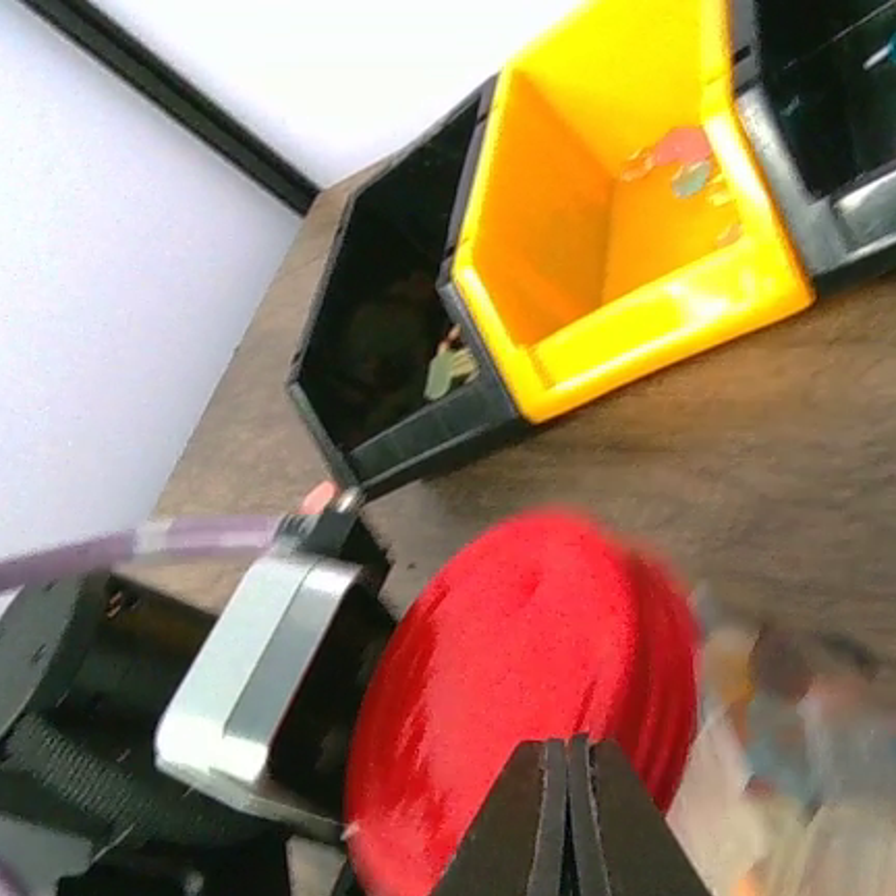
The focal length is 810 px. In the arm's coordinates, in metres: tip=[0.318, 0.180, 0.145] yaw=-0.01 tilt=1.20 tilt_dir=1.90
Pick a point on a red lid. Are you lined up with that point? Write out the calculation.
Red lid: pixel (548, 631)
Where the gripper would land if lowered vertically: (840, 887)
Gap right in the image ~ -0.009 m
Gap up in the image ~ 0.027 m
Image right, in the arm's axes = (cos(yaw), sin(yaw)) = (cos(-0.01), sin(-0.01)) = (1.000, -0.010)
Image up, in the arm's axes = (-sin(yaw), cos(yaw)) = (0.010, 1.000)
Move = gap right * image right + gap up * image up = -0.009 * (1.000, -0.010) + 0.027 * (0.010, 1.000) = (-0.009, 0.027) m
Target = tip + move = (0.318, 0.180) + (-0.009, 0.027) = (0.309, 0.207) m
Distance to move = sqrt((-0.009)**2 + 0.027**2) = 0.028 m
Lined up (within 0.02 m)? 0.028 >= 0.02, so no
